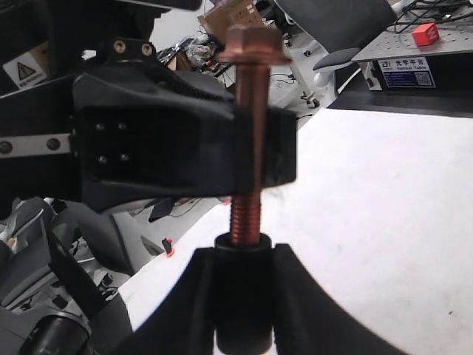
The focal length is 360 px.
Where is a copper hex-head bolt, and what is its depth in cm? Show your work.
Position in the image: (253, 48)
Opposite edges: (254, 26), (254, 244)
Apparent size = 244 - 26 = 218 px
True size ≈ 5.9 cm
Depth = focal length * true size / apparent size = 360 * 5.9 / 218 = 9.7 cm
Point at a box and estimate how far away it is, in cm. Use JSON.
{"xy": [229, 12], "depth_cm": 207.9}
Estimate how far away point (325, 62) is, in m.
1.235
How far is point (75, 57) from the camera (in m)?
0.195
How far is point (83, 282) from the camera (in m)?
0.923
